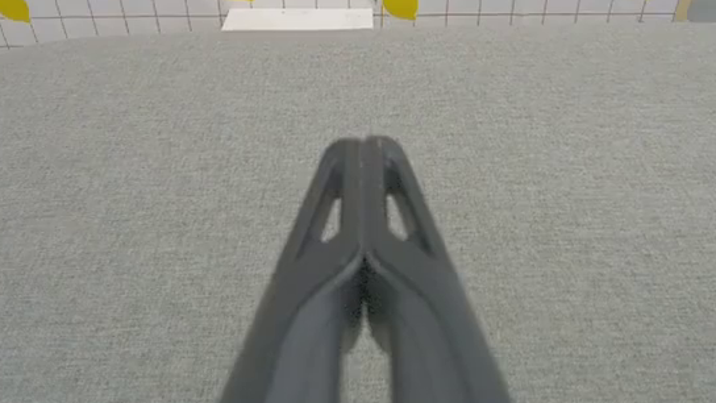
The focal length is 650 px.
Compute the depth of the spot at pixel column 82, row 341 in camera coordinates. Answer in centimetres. About 25 cm
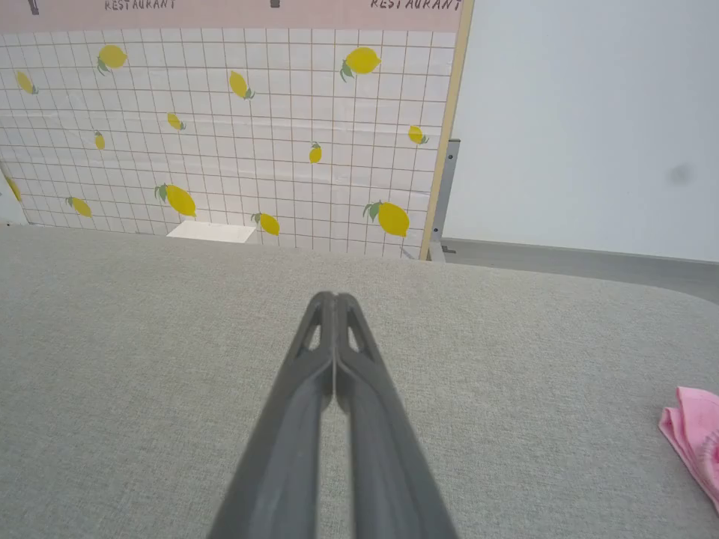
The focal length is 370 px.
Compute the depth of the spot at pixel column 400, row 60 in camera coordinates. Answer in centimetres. About 73 cm
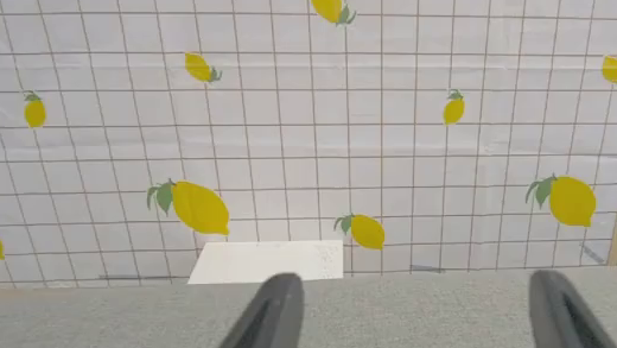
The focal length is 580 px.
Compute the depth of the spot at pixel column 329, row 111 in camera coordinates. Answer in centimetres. About 84 cm
